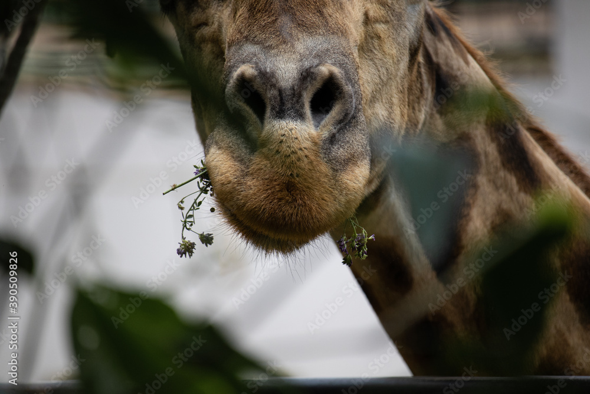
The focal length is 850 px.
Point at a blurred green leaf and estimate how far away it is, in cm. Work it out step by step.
Location: (515, 296)
Edges: (486, 370), (556, 201)
Size in the image = sqrt((556 - 486)^2 + (370 - 201)^2) = 183 px
Physical size ≈ 11.0 cm
Distance from the camera = focal length * physical size / size in the image = 850 * 11.0 / 183 = 51.1 cm
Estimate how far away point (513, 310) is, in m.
0.51
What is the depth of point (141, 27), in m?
0.40
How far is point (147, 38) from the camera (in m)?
0.39
